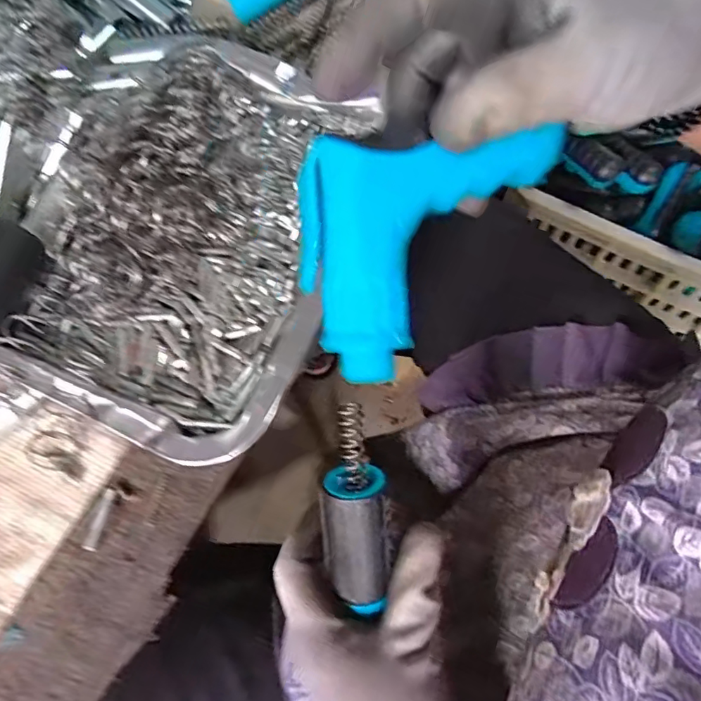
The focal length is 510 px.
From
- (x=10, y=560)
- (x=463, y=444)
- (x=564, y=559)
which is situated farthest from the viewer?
(x=463, y=444)

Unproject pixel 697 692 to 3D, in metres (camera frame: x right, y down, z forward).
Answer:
(0.106, 0.104, 0.152)

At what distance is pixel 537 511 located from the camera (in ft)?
1.020

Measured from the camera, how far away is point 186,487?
263 millimetres

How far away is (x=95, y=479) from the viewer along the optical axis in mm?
267

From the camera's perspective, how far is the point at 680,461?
0.195 m

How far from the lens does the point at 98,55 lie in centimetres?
35.9

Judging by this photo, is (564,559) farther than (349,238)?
Yes

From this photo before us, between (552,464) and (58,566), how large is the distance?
293 millimetres

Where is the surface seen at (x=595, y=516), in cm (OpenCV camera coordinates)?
(10.6, 7.2, 21.6)

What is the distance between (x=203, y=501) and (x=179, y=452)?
0.035m

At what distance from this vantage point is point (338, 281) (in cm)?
18.2

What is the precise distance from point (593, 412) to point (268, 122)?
0.989ft

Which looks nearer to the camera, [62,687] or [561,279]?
[62,687]

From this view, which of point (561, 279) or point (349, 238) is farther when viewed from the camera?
point (561, 279)

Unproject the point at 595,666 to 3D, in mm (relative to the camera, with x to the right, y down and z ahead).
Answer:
(85, 109, 173)

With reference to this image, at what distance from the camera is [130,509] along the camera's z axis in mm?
260

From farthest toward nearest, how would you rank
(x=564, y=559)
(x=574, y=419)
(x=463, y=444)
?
(x=463, y=444)
(x=574, y=419)
(x=564, y=559)

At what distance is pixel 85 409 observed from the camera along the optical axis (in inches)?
10.28

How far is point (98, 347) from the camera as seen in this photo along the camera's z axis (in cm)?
28.8

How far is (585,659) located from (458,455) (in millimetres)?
245

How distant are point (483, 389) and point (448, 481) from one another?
3.36 inches

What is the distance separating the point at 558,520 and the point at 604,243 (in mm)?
439
